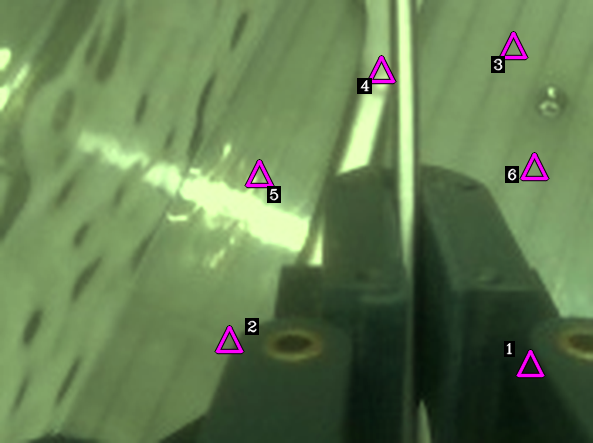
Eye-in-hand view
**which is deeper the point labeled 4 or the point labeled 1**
the point labeled 4

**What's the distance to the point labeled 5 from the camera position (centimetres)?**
17.9 cm

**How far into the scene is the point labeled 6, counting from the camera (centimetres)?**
17.3 cm

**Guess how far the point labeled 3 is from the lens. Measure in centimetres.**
18.2 cm

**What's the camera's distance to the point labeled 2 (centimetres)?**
16.9 cm

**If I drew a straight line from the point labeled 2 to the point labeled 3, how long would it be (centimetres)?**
10.1 cm

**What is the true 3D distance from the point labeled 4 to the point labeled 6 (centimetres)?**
4.5 cm

